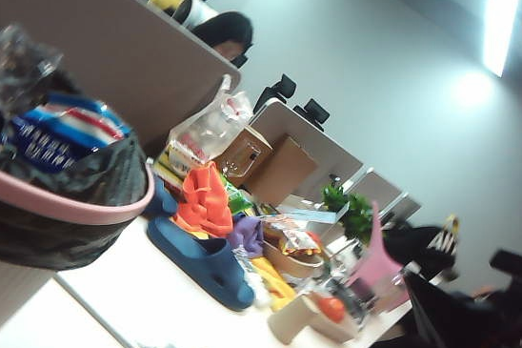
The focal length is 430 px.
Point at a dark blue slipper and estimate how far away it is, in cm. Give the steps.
Pixel: (208, 260)
Edge pixels: (162, 217), (253, 299)
Apparent span = √((253 - 162)² + (299 - 217)²) = 122 px
Real span ≈ 26.1 cm
Distance = focal length × real span / apparent span = 430 × 26.1 / 122 = 92.0 cm
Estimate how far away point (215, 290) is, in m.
0.873
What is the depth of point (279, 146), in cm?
150.0
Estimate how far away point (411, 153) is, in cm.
477.9
